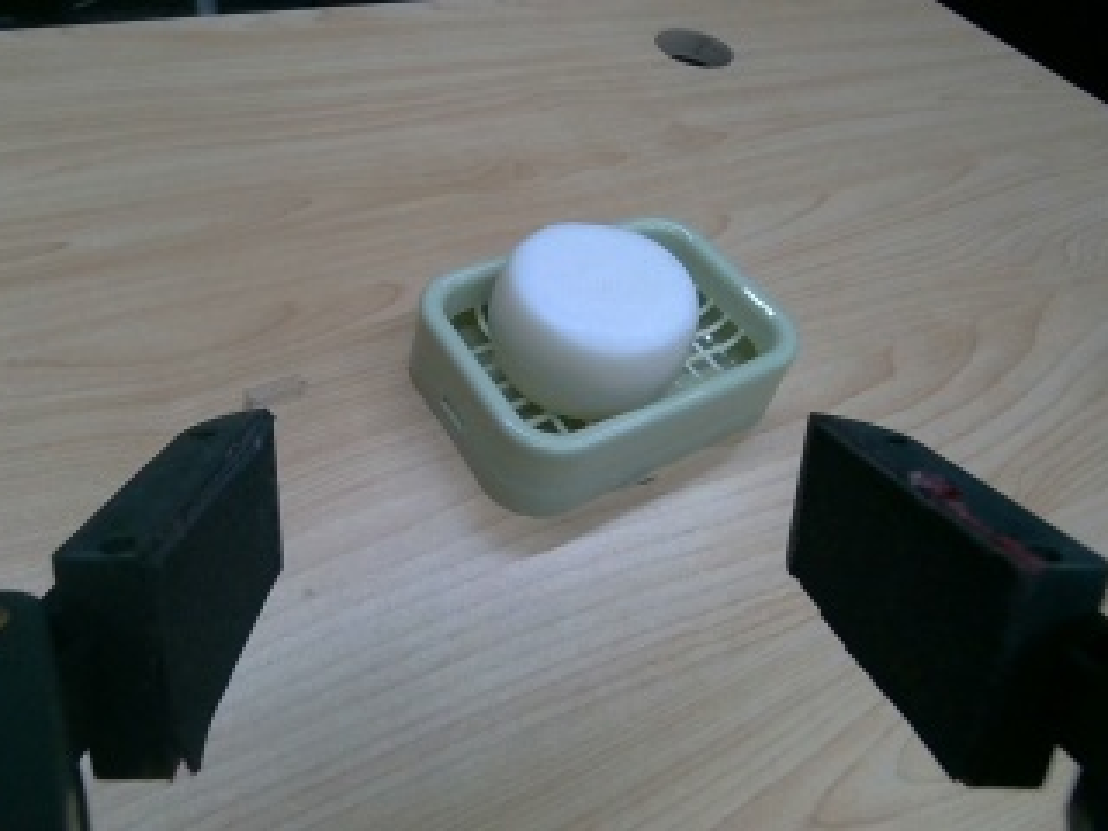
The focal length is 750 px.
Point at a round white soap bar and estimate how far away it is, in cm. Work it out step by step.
Position in the image: (593, 299)
Edges: (493, 289), (687, 353)
Size in the image = √((687 - 493)² + (353 - 289)²) = 204 px
Actual size ≈ 6.4 cm
Depth = focal length · actual size / size in the image = 750 · 6.4 / 204 = 23.5 cm
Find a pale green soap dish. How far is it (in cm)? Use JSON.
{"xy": [548, 458], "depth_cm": 22.3}
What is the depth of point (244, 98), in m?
0.369
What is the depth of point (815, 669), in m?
0.223
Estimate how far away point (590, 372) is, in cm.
22.8
